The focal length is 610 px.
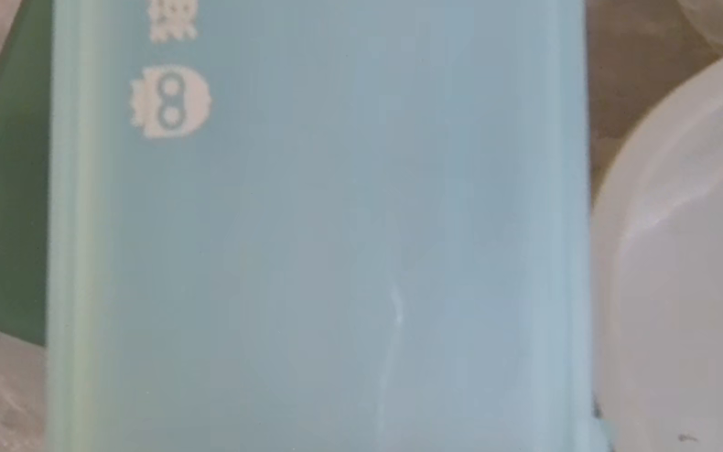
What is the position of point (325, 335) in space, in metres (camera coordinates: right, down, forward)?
(-0.005, 0.013, 0.076)

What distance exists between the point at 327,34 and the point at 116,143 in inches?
1.19

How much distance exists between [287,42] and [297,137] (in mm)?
12

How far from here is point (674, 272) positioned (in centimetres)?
20.0

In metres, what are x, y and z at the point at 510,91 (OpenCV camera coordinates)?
(0.019, -0.016, 0.083)

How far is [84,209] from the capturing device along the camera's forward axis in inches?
3.00

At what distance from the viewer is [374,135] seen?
8.0 cm

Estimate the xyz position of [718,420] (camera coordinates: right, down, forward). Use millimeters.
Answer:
(106, 55, 191)

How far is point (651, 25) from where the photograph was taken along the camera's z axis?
8.74 inches

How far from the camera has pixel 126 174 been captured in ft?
0.253

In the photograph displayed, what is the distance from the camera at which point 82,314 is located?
0.074 metres

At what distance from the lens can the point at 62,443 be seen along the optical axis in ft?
0.237

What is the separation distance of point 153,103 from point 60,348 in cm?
3.2

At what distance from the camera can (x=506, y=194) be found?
81 millimetres

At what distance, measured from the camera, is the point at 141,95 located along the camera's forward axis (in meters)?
0.079

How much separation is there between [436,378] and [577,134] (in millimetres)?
35

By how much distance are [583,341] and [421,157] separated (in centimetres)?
3.0

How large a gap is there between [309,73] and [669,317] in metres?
0.160
